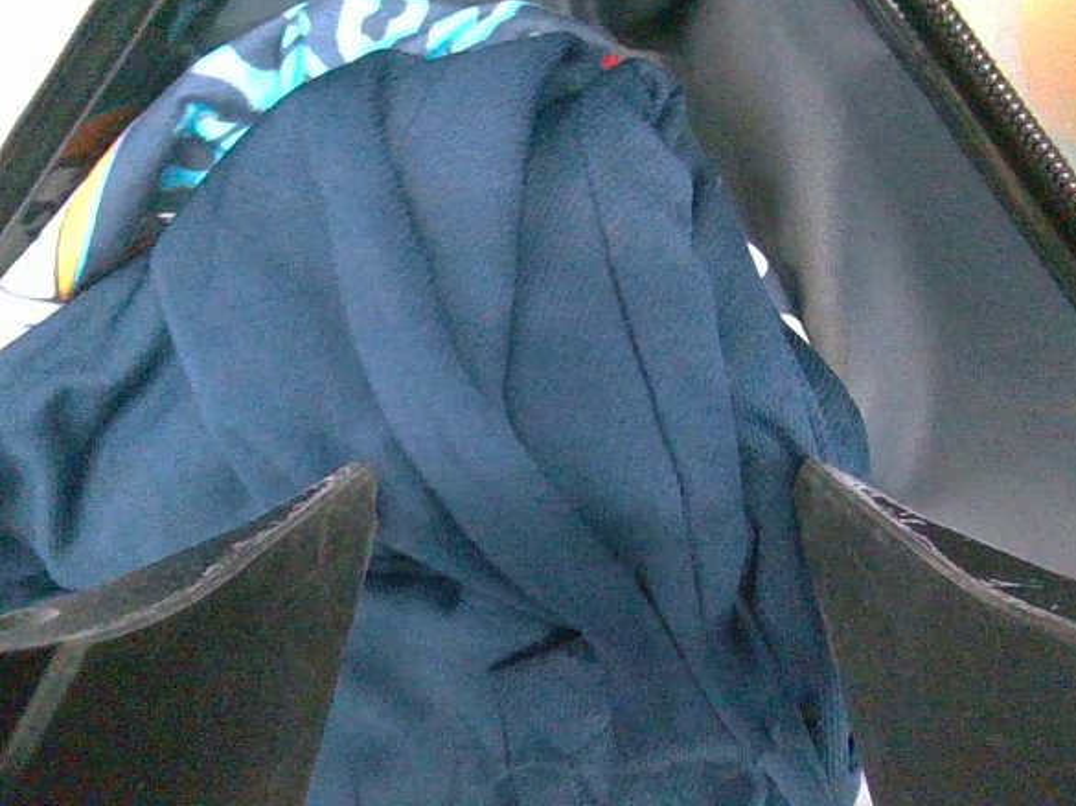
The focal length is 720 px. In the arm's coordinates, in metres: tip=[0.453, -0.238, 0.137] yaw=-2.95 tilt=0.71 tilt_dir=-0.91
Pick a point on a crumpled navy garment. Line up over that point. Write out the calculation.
Crumpled navy garment: pixel (534, 383)
Going straight down, the gripper lands at: (584, 450)
Offset right in the image ≈ -0.008 m
Offset up in the image ≈ 0.015 m
Image right, in the arm's axes = (cos(yaw), sin(yaw)) = (cos(-2.95), sin(-2.95)) = (-0.982, -0.190)
Image up, in the arm's axes = (-sin(yaw), cos(yaw)) = (0.190, -0.982)
Move = offset right × image right + offset up × image up = -0.008 × (-0.982, -0.190) + 0.015 × (0.190, -0.982) = (0.011, -0.013) m
Goal = tip + move = (0.453, -0.238) + (0.011, -0.013) = (0.464, -0.251) m
Length of the move = √(0.011² + (-0.013)²) = 0.017 m
Lined up to begin with (within 0.02 m)? 0.017 < 0.02, so yes
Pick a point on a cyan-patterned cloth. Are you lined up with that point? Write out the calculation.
Cyan-patterned cloth: pixel (278, 52)
Going straight down, the gripper lands at: (584, 450)
Offset right in the image ≈ -0.089 m
Offset up in the image ≈ 0.086 m
Image right, in the arm's axes = (cos(yaw), sin(yaw)) = (cos(-2.95), sin(-2.95)) = (-0.982, -0.190)
Image up, in the arm's axes = (-sin(yaw), cos(yaw)) = (0.190, -0.982)
Move = offset right × image right + offset up × image up = -0.089 × (-0.982, -0.190) + 0.086 × (0.190, -0.982) = (0.104, -0.068) m
Goal = tip + move = (0.453, -0.238) + (0.104, -0.068) = (0.557, -0.306) m
Length of the move = √(0.104² + (-0.068)²) = 0.124 m
Lined up (within 0.02 m)? 0.124 ≥ 0.02, so no
